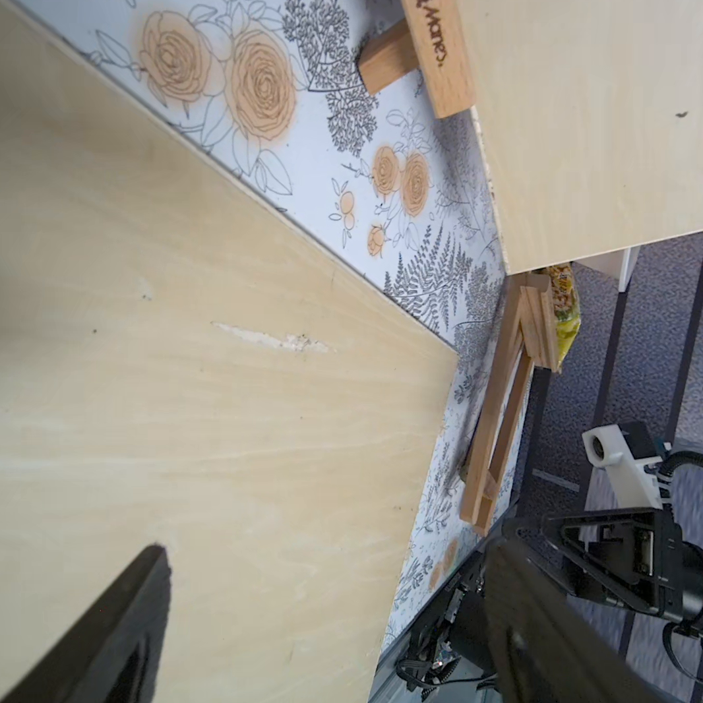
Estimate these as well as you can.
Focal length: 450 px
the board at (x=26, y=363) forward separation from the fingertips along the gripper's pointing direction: 0.043 m
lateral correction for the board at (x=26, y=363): 0.083 m left
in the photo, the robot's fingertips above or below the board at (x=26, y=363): below
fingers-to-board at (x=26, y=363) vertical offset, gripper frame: 0.019 m up
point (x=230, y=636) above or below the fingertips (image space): below
